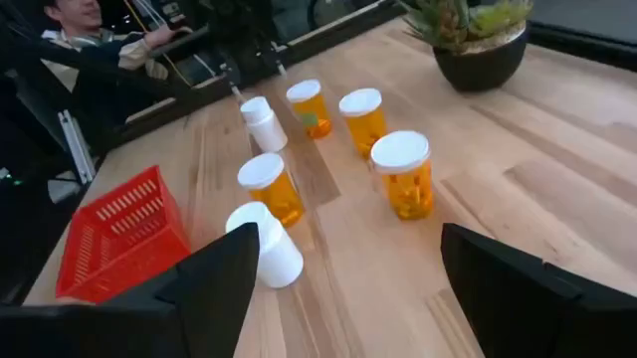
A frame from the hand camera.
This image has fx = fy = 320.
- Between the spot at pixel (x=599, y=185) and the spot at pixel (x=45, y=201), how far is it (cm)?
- It comes to 82.3 centimeters.
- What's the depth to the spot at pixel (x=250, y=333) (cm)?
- Close to 25.3 centimeters.
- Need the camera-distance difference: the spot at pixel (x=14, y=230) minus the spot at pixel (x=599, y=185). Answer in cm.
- About 31.1 centimeters further away.
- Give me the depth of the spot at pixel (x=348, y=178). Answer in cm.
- I'd say 35.3 centimeters.
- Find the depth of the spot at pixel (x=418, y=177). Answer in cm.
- I'd estimate 25.0 centimeters.
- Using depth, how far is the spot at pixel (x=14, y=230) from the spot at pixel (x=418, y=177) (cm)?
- I'd say 68.9 centimeters.
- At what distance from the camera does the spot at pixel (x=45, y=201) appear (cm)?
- 60.5 centimeters.
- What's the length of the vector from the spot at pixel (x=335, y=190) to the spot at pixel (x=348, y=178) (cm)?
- Just about 2.0 centimeters.
